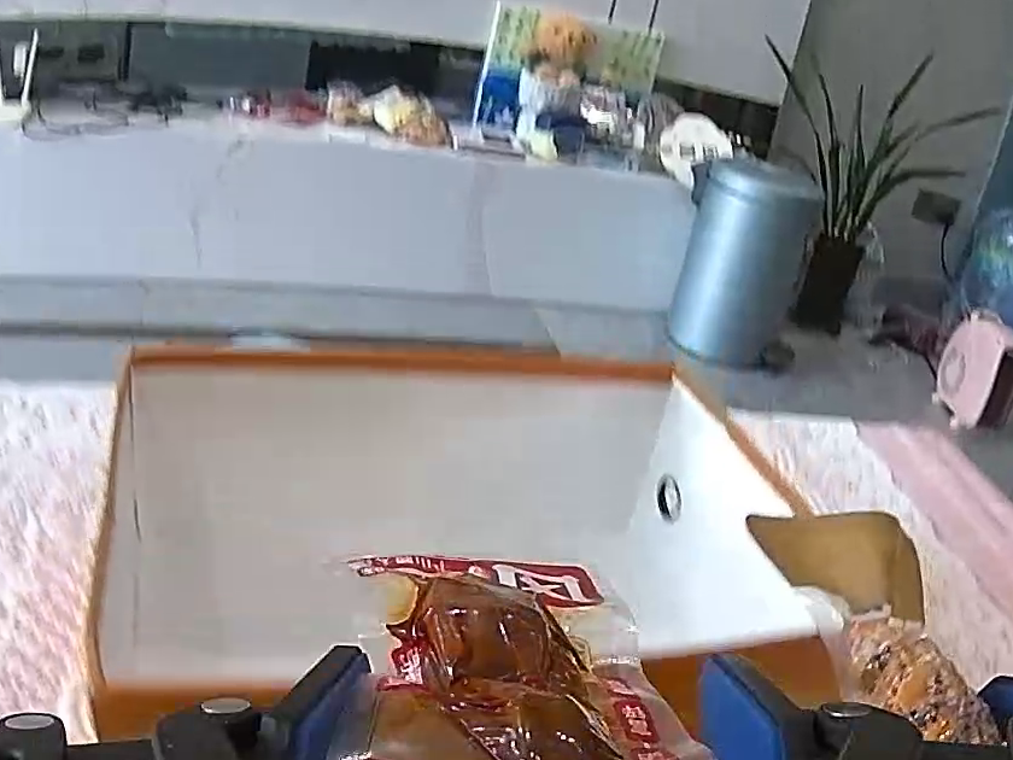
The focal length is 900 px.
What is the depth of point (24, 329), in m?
1.375
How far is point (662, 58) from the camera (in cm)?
189.4
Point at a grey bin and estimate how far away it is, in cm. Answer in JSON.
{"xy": [759, 214], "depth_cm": 165.4}
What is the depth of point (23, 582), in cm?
39.6
